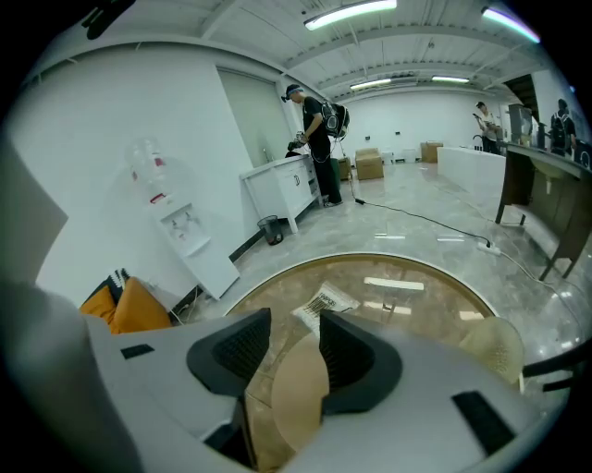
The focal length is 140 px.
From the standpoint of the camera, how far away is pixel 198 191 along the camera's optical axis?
1104 mm

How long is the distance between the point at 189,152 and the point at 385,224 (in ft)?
6.431

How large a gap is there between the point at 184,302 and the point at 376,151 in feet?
13.862

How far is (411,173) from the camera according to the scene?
251.2cm

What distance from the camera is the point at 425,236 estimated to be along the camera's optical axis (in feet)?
2.917

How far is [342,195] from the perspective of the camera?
2305 millimetres

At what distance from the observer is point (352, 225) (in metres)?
1.369

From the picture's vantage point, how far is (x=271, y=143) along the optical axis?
2023mm

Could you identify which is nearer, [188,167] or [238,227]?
[188,167]

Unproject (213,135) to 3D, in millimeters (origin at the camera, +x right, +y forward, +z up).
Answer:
(-843, 1125, 1110)

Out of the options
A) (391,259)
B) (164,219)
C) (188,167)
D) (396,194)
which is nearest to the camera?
(391,259)

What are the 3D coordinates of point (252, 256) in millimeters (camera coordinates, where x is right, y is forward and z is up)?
(-444, 1462, -153)

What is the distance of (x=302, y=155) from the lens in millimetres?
1638

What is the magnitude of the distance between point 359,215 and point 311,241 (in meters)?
0.674

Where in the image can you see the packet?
(326, 302)

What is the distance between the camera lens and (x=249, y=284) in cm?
109.7

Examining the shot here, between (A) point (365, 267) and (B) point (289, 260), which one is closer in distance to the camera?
(A) point (365, 267)

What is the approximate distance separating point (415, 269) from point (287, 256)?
41.69 inches
